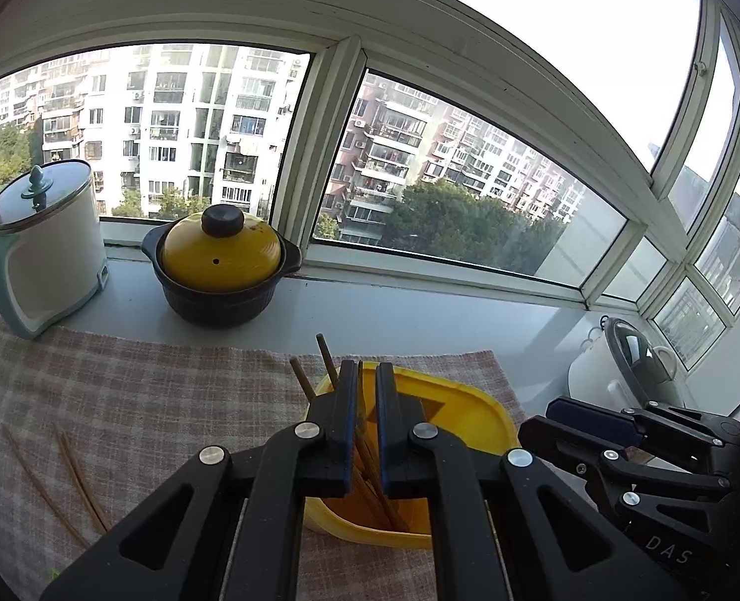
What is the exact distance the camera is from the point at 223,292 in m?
0.28

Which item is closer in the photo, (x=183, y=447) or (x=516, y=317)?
(x=183, y=447)

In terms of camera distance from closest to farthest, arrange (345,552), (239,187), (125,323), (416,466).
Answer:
(416,466) → (345,552) → (125,323) → (239,187)

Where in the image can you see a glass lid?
(62, 190)

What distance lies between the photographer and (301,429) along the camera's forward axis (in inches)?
3.11

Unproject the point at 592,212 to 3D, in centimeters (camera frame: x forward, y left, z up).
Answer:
(60.1, -56.2, 21.7)

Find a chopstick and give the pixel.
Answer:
[363,447]

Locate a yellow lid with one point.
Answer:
(222, 268)

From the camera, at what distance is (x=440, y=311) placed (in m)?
0.52

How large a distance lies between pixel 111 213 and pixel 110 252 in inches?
2.88

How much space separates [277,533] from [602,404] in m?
0.47

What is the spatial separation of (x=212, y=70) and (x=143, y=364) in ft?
1.20

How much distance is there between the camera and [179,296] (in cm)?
27.7

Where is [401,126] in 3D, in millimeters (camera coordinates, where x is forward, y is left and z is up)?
(390, -46, 250)

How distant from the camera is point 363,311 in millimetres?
454

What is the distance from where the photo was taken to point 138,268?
349 millimetres

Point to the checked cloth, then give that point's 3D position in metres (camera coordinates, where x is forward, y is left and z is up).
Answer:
[139,387], at (0.242, 0.237, -0.092)

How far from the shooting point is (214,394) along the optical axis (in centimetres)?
27.6

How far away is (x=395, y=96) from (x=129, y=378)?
477 mm

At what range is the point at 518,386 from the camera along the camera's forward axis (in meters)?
0.44

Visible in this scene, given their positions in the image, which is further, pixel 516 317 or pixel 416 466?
pixel 516 317
